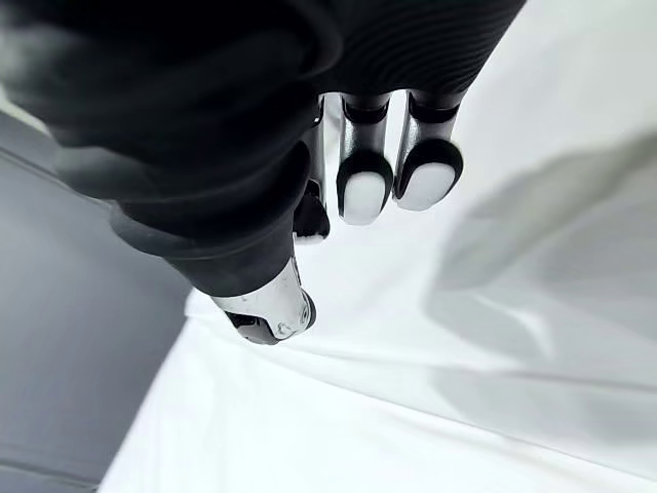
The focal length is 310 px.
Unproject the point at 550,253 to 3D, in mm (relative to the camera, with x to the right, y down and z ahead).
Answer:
(101, -2, 136)

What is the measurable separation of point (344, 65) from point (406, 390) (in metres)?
0.164

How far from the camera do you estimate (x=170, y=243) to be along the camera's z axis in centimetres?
6.4

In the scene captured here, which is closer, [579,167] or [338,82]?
[338,82]

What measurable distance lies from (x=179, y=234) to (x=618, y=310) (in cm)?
15.3

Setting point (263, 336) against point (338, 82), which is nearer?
point (338, 82)

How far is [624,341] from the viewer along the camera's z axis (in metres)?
0.113

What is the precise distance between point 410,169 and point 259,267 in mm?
66

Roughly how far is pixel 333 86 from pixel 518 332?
132mm

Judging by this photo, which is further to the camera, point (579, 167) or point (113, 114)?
point (579, 167)

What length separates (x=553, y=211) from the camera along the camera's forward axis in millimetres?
141

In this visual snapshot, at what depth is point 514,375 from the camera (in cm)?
13.4

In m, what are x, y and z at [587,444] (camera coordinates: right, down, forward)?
(0.096, 0.067, 0.111)

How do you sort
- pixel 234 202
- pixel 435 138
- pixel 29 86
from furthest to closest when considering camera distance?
1. pixel 435 138
2. pixel 234 202
3. pixel 29 86

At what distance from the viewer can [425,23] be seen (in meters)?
0.057

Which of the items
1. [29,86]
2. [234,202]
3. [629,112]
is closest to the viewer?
[29,86]

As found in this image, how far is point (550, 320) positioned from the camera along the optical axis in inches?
5.17

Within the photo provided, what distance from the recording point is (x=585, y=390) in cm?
11.7

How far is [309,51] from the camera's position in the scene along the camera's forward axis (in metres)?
0.050

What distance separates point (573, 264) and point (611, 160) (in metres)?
0.050

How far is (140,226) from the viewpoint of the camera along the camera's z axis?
0.063 m

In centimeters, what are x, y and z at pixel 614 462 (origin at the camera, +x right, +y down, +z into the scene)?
(10.1, 7.0, 10.3)

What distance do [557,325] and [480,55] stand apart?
0.375 feet
